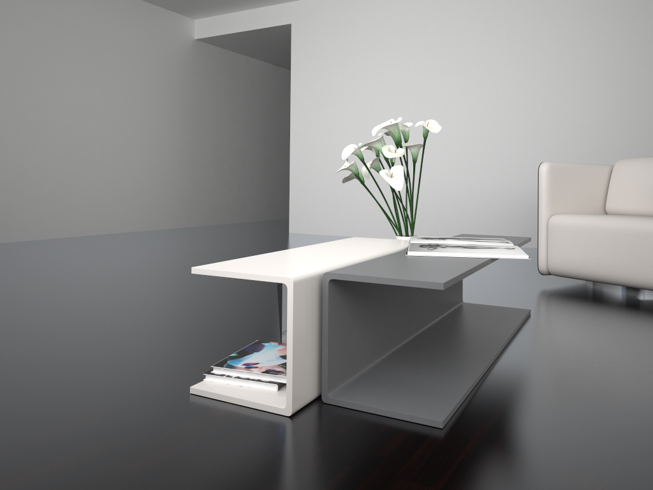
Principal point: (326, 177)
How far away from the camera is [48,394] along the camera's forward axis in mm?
1389

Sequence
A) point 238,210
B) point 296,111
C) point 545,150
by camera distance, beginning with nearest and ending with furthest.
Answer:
point 545,150 < point 296,111 < point 238,210

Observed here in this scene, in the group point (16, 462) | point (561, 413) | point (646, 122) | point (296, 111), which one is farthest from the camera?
point (296, 111)

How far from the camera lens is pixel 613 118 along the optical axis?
4503 mm

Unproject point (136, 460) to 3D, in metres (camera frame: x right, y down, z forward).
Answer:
(-0.36, 0.54, 1.06)

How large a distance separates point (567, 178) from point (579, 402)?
193cm

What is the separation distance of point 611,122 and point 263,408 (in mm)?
4147

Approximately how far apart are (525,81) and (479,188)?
3.31ft

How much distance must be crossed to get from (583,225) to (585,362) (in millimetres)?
1269

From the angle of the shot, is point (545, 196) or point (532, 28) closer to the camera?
point (545, 196)

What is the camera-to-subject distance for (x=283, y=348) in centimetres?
163

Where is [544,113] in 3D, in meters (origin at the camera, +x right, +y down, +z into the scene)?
(1.85, -0.54, 4.77)

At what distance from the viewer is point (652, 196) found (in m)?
3.08

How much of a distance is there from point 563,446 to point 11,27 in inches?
206

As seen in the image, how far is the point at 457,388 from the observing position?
1.41 meters

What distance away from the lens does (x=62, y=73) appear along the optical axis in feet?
17.3

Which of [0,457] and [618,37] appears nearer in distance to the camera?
[0,457]

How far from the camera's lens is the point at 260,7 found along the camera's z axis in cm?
629

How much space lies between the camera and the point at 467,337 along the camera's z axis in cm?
188

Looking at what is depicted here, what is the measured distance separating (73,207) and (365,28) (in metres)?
3.34

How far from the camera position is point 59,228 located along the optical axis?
5246 mm

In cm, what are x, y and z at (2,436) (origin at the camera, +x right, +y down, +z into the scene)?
(-67, 53, 116)

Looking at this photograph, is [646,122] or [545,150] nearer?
[646,122]
